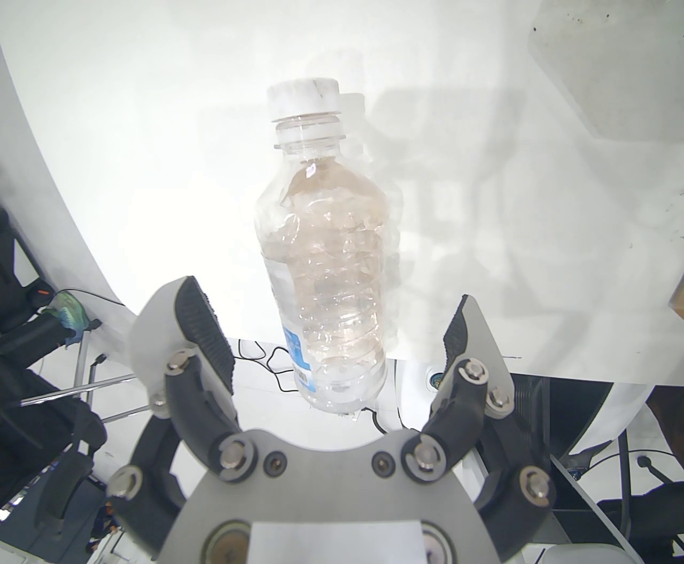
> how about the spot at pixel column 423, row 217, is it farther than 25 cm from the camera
nope
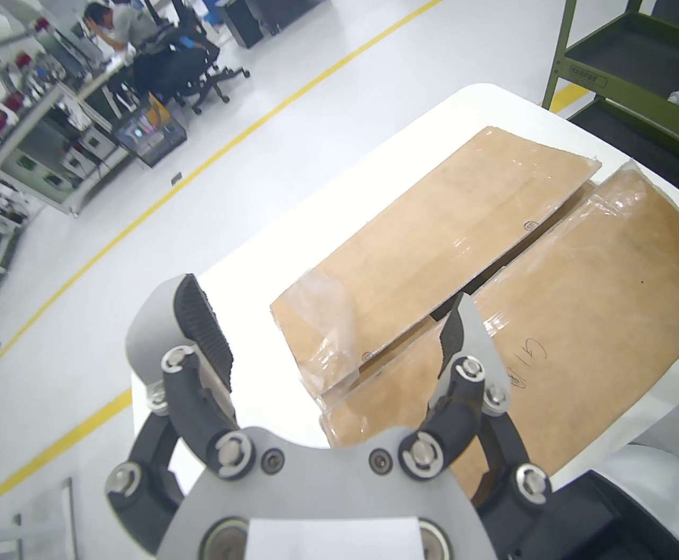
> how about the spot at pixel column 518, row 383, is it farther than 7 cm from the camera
yep
